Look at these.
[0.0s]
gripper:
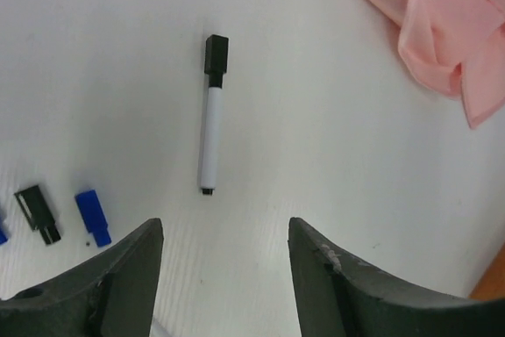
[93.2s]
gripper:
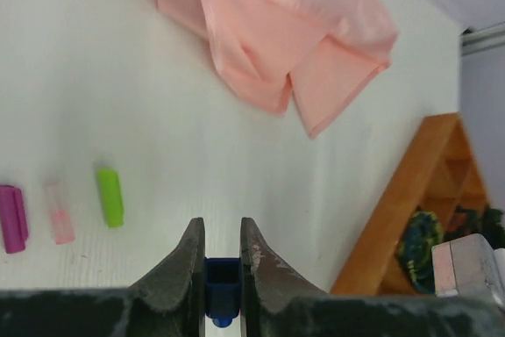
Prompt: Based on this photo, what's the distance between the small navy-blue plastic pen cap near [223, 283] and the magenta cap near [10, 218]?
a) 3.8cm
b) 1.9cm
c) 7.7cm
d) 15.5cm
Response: d)

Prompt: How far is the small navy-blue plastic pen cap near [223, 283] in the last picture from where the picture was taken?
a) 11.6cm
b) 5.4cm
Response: a)

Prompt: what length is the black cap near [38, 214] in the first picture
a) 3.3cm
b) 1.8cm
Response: a)

